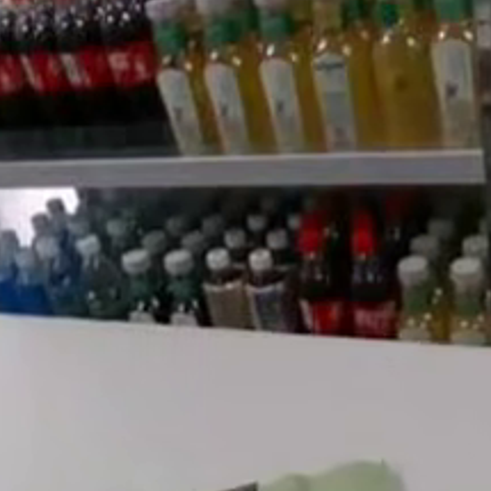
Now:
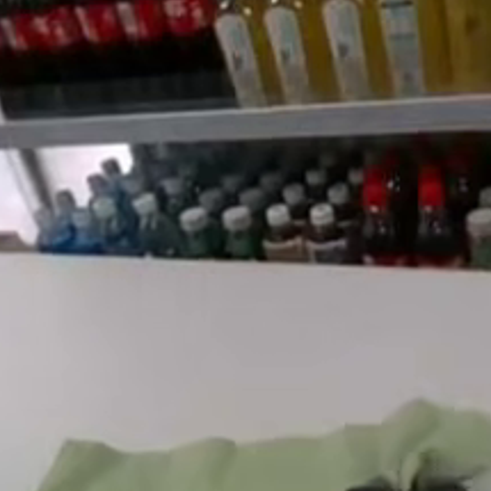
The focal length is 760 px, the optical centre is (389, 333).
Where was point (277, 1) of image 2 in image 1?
[216, 57]
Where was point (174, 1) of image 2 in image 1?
[118, 54]
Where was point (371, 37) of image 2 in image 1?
[305, 94]
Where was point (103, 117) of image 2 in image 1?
[47, 162]
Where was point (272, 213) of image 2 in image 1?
[213, 257]
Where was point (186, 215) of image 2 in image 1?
[128, 258]
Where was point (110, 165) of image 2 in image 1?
[55, 205]
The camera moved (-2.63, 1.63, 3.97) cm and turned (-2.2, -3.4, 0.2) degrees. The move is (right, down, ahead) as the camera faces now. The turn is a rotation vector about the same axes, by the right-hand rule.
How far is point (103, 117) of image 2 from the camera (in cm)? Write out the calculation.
Match in image 1: (47, 162)
Lens distortion: small
Corrected for the turn = (47, 162) rotated by (2.2, 3.4, -0.2) degrees = (96, 137)
Shift in y = 137 - 117 = 20 px
Pixels from centre = 137 - 333 = -196 px
Depth = (focal length · move down - pixels from centre · move ahead) / shift = (760 · 1.63 - (-196) · 3.97) / 20 = (1238.8 - (-778.12)) / 20 = 2016.92 / 20 = 100.8 cm
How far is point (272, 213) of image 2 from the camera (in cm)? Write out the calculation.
Match in image 1: (213, 257)
Lens distortion: small
Corrected for the turn = (213, 257) rotated by (2.2, 3.4, -0.2) degrees = (259, 229)
Shift in y = 229 - 213 = 16 px
Pixels from centre = 229 - 333 = -104 px
Depth = (focal length · move down - pixels from centre · move ahead) / shift = (760 · 1.63 - (-104) · 3.97) / 16 = (1238.8 - (-412.88)) / 16 = 1651.68 / 16 = 103.2 cm
